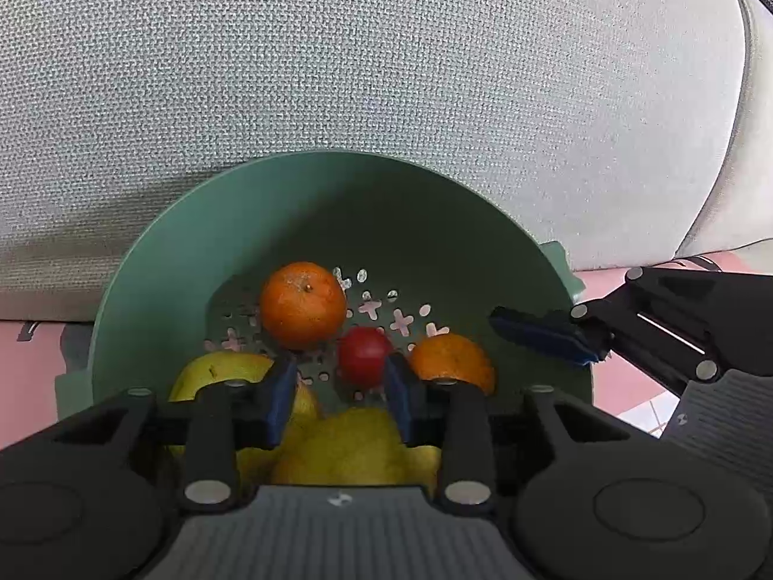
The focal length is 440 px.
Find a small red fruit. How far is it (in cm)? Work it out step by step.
Position in the image: (364, 352)
Endpoints: (347, 385), (378, 328)
Span in pixels = sqrt((378 - 347)**2 + (385 - 328)**2) = 65 px
Real span ~ 3.2 cm
Depth = focal length * real span / span in pixels = 440 * 3.2 / 65 = 21.7 cm
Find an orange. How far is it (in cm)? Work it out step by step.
Position in the image: (303, 305)
Endpoints: (302, 261), (302, 350)
Span in pixels = 350 - 261 = 89 px
Real span ~ 4.4 cm
Depth = focal length * real span / span in pixels = 440 * 4.4 / 89 = 21.8 cm
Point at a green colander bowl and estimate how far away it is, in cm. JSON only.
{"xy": [230, 230], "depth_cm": 20.6}
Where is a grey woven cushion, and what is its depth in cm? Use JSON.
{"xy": [307, 41], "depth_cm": 17.8}
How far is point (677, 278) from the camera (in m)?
0.12
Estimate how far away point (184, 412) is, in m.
0.09
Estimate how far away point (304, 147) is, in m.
0.21
